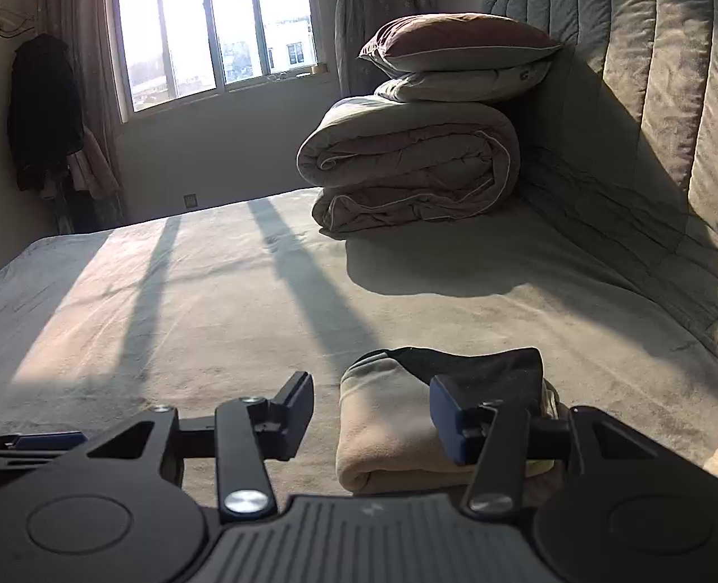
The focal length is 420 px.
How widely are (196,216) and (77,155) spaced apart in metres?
1.457

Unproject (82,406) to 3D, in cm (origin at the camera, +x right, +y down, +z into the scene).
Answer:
(-39.3, 16.6, 48.3)

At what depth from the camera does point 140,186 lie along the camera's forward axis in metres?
2.412

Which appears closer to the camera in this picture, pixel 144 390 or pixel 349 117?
pixel 144 390

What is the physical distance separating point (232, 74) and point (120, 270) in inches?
73.49

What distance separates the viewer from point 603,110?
2.034ft

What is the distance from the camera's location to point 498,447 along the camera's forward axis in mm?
74

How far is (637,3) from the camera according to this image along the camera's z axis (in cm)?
46.2

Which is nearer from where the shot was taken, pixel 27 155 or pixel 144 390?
pixel 144 390

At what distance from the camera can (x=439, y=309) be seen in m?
0.573

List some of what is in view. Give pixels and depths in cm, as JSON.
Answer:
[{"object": "garment", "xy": [401, 425], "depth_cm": 32.9}]

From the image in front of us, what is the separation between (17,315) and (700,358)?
137.9 centimetres

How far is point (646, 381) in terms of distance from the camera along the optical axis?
0.351 m

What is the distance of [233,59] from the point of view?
89.37 inches

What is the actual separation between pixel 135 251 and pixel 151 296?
1.462ft

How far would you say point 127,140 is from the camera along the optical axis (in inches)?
90.00

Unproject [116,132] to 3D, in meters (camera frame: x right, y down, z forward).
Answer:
(-1.596, -1.024, 2.250)

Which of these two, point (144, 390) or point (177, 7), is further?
point (177, 7)
